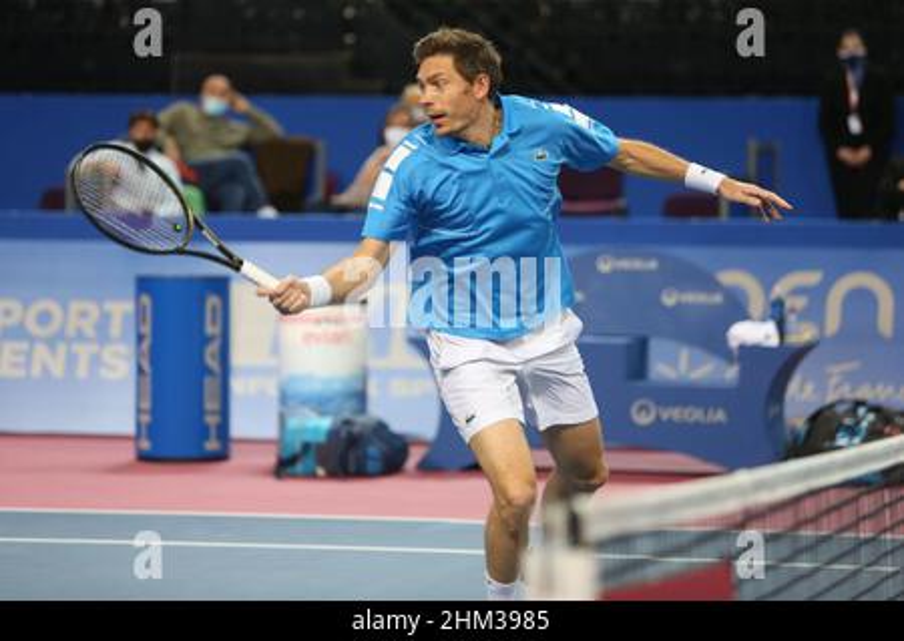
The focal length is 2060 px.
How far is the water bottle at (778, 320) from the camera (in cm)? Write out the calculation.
Endpoints: (779, 295), (779, 344)
Actual span ≈ 26.8 cm
Apparent span = 344 - 295 = 49 px
Distance = focal length × actual span / apparent span = 2060 × 26.8 / 49 = 1126.7 cm
